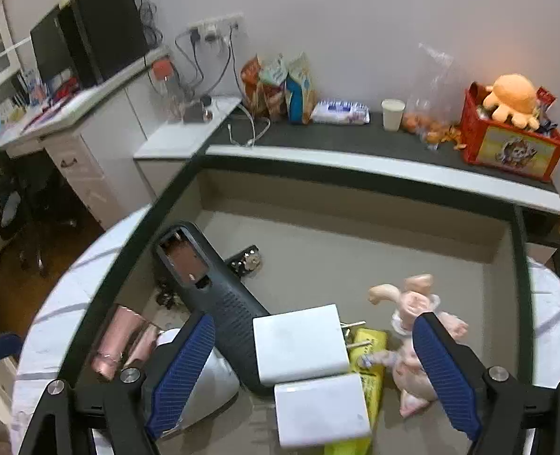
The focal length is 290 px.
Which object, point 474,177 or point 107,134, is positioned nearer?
point 474,177

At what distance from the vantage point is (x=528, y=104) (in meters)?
0.543

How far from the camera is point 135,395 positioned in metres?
0.067

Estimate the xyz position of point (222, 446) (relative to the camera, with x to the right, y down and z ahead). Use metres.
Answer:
(-0.042, 0.143, 0.150)

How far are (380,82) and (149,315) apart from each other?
96.7 centimetres

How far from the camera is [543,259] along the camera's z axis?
27.09 inches

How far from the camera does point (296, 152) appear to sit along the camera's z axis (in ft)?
2.796

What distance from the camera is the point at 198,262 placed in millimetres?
210

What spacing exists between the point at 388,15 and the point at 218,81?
2.273 feet

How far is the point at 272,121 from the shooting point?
990mm

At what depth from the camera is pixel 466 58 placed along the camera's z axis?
2.184 feet

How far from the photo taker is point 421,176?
721 millimetres

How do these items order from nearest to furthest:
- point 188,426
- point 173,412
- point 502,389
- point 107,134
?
1. point 502,389
2. point 173,412
3. point 188,426
4. point 107,134

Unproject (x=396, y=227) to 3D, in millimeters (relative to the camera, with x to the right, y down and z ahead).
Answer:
(98, -1, 231)

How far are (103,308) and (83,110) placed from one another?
33.81 inches

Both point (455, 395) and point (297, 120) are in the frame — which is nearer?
point (455, 395)

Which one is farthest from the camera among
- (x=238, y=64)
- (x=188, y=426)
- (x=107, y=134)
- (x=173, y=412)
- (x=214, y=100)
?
(x=214, y=100)

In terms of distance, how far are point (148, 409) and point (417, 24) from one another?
39.58 inches

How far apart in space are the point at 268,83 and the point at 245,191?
76.9cm

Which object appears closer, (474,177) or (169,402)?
(169,402)

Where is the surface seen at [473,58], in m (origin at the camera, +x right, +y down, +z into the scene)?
(0.591, -0.552, 0.653)

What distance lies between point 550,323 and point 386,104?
2.776 ft

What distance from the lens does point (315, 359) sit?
144mm
